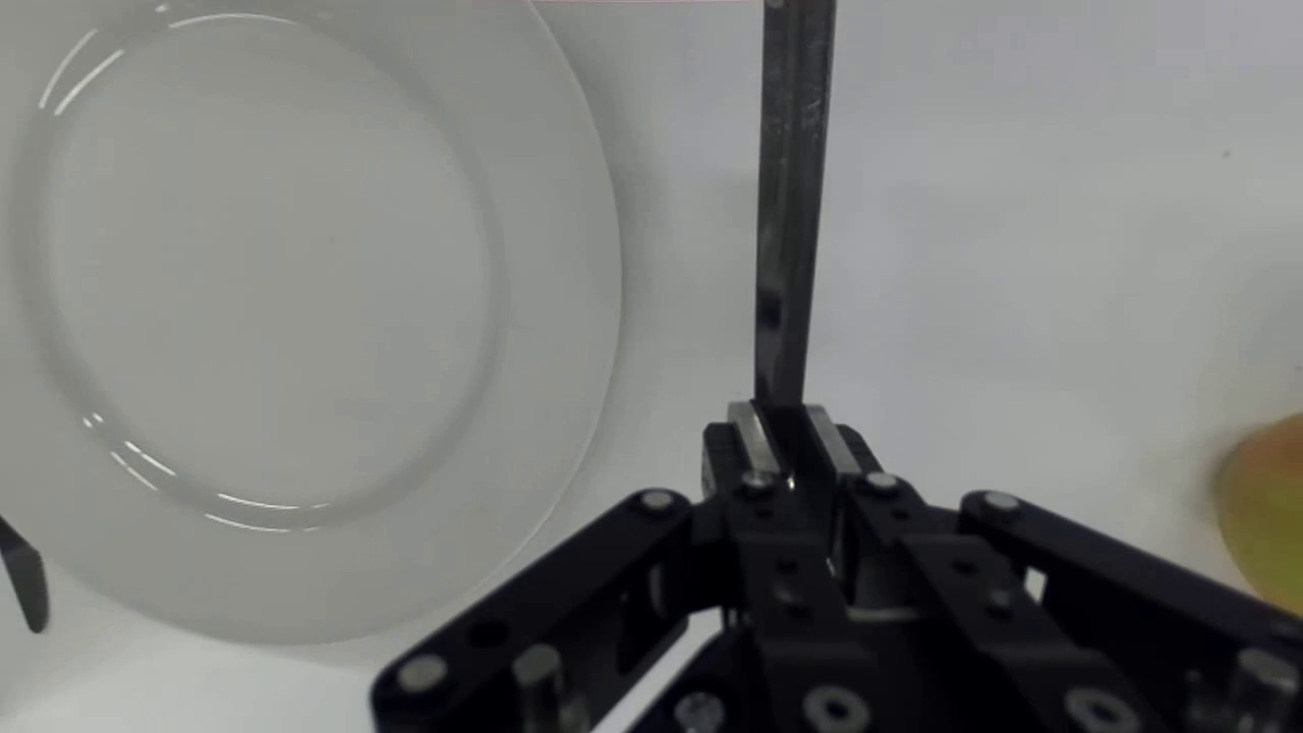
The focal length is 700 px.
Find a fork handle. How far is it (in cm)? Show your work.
Location: (791, 182)
Edge pixels: (758, 201), (821, 204)
Size in the image = √((821 - 758)² + (204 - 201)²) = 63 px
Real size ≈ 1.4 cm
Distance from the camera = focal length × real size / size in the image = 700 × 1.4 / 63 = 15.6 cm
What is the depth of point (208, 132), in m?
0.23
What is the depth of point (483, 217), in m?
0.22
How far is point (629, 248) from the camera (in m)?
0.22
